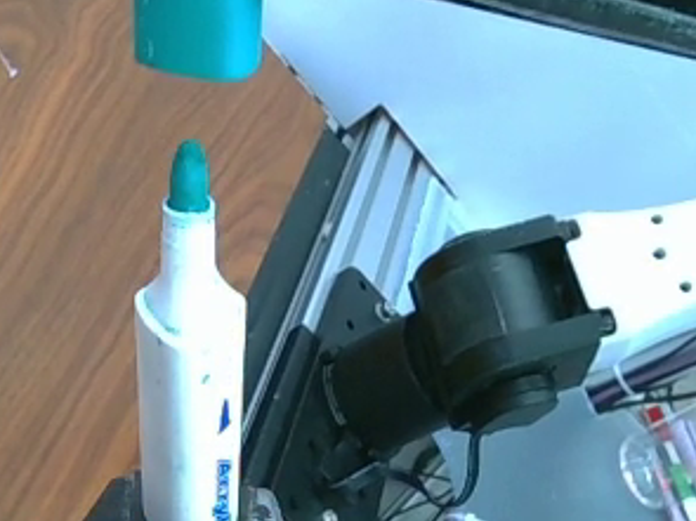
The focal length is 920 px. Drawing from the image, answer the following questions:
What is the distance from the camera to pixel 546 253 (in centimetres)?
43.8

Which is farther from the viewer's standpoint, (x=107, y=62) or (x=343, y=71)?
(x=343, y=71)

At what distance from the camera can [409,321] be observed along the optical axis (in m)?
0.47

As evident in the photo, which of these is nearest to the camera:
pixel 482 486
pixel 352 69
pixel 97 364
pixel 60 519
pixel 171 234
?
pixel 171 234

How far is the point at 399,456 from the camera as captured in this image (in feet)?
1.68

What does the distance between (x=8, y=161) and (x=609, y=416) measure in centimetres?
58.2

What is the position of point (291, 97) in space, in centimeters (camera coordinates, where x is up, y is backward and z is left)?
(11.1, -64.8, 4.1)

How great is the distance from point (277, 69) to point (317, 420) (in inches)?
11.00

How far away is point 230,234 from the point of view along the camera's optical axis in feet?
1.69

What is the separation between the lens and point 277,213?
1.853ft

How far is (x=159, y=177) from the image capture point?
19.30 inches

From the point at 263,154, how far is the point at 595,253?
0.766 feet

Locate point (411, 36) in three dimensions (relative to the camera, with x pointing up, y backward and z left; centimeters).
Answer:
(16.2, -70.0, -4.4)

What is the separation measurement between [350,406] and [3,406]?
19.4 cm

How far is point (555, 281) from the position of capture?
1.422 ft

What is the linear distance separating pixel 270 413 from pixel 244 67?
1.251 feet

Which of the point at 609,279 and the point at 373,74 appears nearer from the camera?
the point at 609,279

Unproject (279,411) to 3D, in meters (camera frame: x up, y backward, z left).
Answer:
(-0.077, -0.464, 0.035)

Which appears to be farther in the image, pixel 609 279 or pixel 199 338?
pixel 609 279

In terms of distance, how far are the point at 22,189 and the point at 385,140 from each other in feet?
1.20

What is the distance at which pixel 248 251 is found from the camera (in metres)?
0.52

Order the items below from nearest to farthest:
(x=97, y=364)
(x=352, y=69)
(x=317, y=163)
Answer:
(x=97, y=364) → (x=317, y=163) → (x=352, y=69)

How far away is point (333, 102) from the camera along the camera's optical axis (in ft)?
2.41
